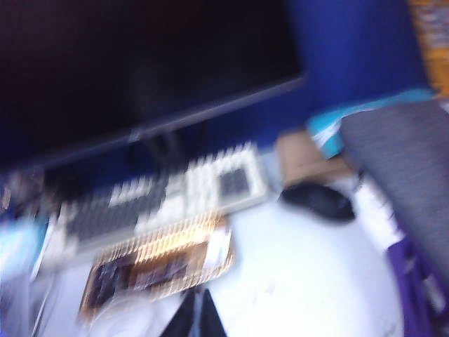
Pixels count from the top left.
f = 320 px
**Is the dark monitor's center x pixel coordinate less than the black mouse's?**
Yes.

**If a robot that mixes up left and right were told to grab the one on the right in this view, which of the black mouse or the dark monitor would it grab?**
The dark monitor.

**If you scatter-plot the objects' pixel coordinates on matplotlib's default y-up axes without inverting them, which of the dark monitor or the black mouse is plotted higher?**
The black mouse.

